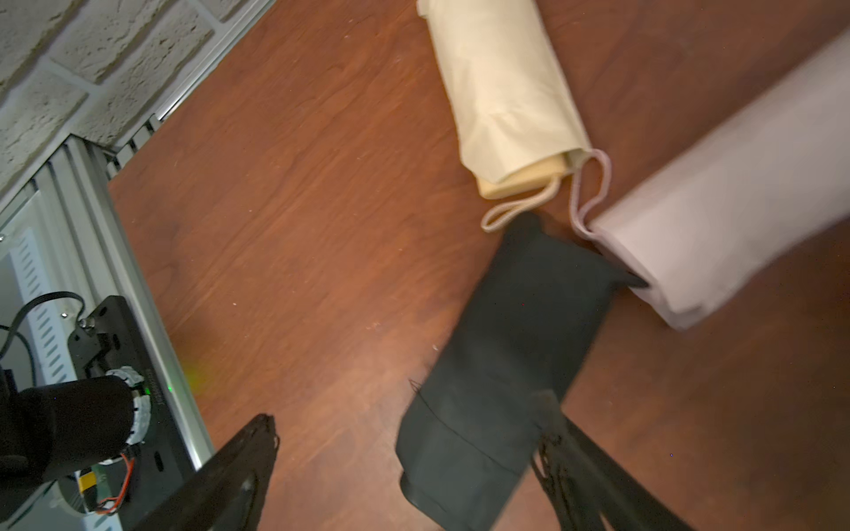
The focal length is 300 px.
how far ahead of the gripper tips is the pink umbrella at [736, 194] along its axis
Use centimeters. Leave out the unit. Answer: 8.2
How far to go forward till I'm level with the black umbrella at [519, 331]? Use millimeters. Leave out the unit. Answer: 71
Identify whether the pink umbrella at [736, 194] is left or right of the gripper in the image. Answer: right
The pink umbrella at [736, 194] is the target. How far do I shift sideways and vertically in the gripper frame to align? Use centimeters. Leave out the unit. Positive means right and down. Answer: (+15.4, -5.2)
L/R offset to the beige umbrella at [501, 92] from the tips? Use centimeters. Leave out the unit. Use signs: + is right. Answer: +5.0
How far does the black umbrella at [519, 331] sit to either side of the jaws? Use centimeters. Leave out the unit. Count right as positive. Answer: +5.7
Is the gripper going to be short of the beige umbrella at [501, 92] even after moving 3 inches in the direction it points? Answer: yes
